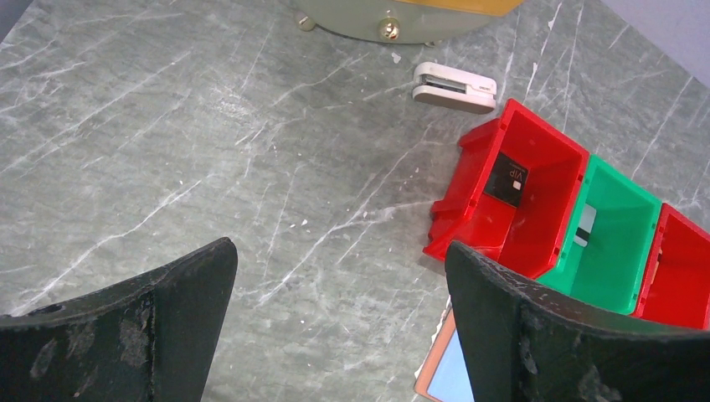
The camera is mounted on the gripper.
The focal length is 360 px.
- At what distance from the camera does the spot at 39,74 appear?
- About 32.2 centimetres
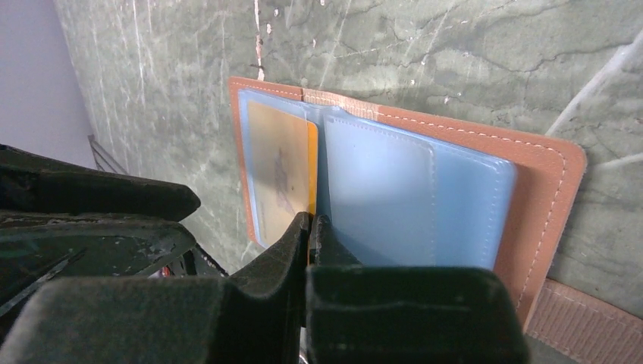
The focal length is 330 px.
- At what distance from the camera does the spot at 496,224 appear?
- About 9.5 centimetres
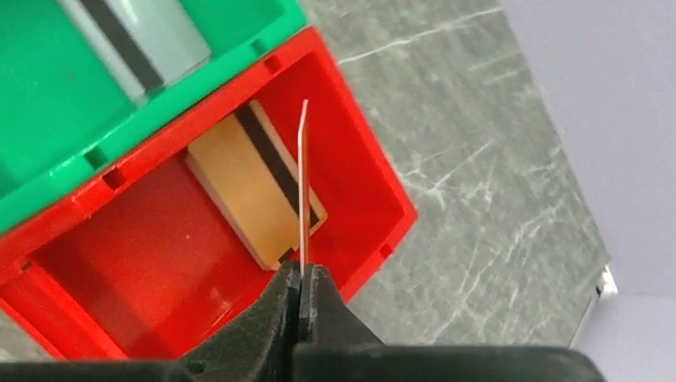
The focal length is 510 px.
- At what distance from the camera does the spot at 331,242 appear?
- About 30.5 centimetres
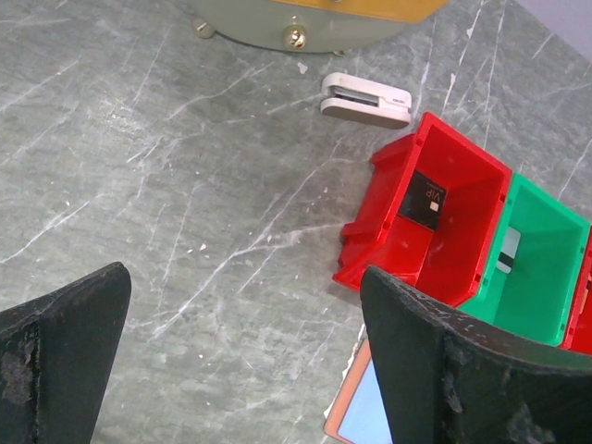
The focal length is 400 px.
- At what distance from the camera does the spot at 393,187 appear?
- About 39.1 centimetres
